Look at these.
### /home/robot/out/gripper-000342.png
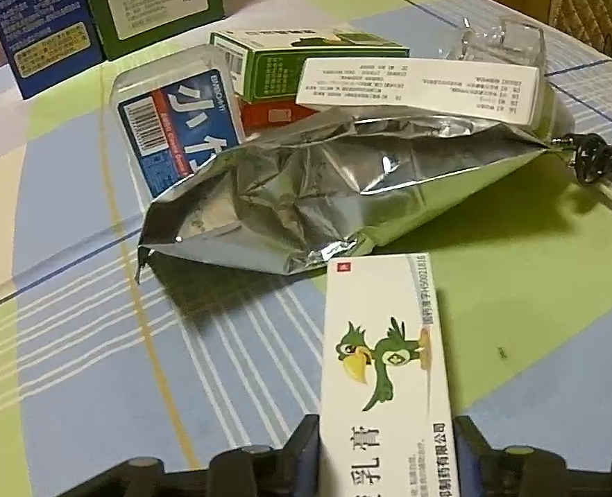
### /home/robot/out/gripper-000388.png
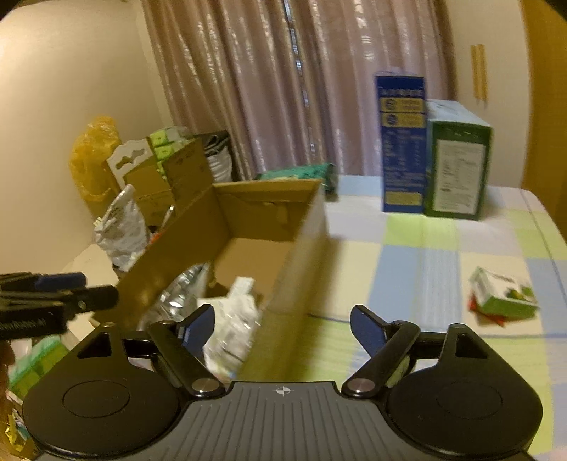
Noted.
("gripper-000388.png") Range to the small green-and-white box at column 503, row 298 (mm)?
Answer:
The camera is 235 mm from the small green-and-white box at column 503, row 298.
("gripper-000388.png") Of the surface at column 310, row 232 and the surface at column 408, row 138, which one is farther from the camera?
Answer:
That would be the surface at column 408, row 138.
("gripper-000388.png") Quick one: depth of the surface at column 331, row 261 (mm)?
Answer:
It's about 438 mm away.
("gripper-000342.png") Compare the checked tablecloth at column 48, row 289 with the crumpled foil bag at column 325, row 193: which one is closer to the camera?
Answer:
The crumpled foil bag, it seems.
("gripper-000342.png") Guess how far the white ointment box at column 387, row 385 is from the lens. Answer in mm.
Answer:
146 mm, roughly.
